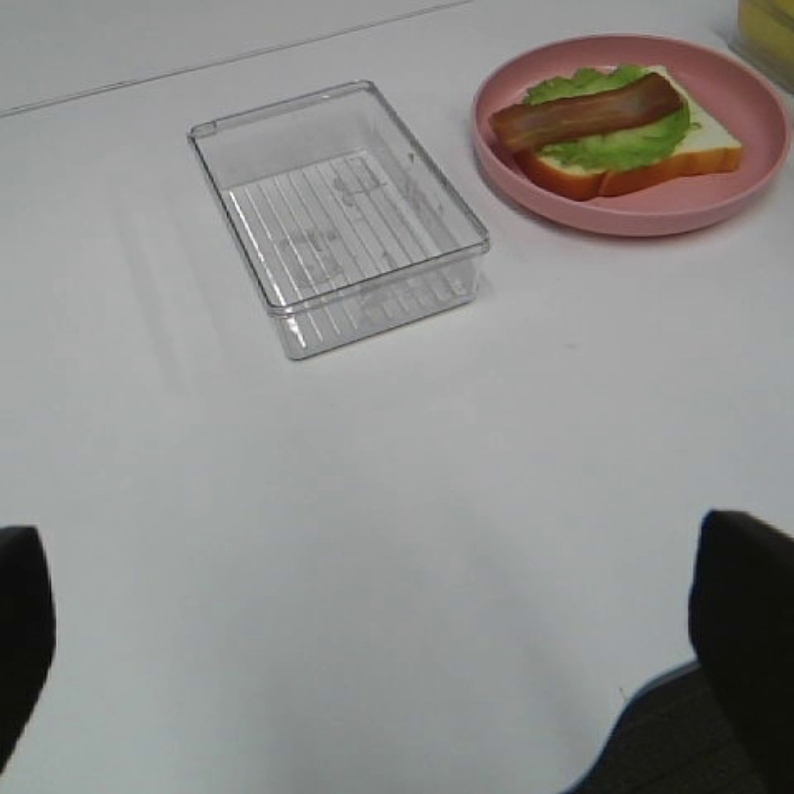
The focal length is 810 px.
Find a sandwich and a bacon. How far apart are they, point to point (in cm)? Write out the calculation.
Sandwich: pixel (593, 133), depth ≈ 54.8 cm
Bacon: pixel (644, 100), depth ≈ 55.6 cm
Gap across the image ≈ 4.4 cm
Depth gap = 55.6 - 54.8 = 0.8 cm
Straight-line distance = sqrt(gap across the image^2 + depth gap^2) = sqrt(4.4^2 + 0.8^2) = 4.5 cm
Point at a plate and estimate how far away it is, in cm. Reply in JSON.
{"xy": [680, 205], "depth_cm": 53.4}
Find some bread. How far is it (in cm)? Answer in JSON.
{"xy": [707, 149], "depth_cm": 53.9}
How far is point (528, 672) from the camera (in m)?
0.351
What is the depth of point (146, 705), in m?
0.350
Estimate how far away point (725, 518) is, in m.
0.113
